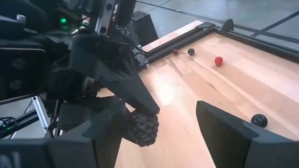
Wrist camera up/down from the gripper's centerline toward the dark berry at pixel (140, 125)	down
fingertip-to-dark berry at pixel (140, 125) lateral offset (centimetres)	1.7 to the left
depth reading for the dark berry at pixel (140, 125) (centimetres)	11.4
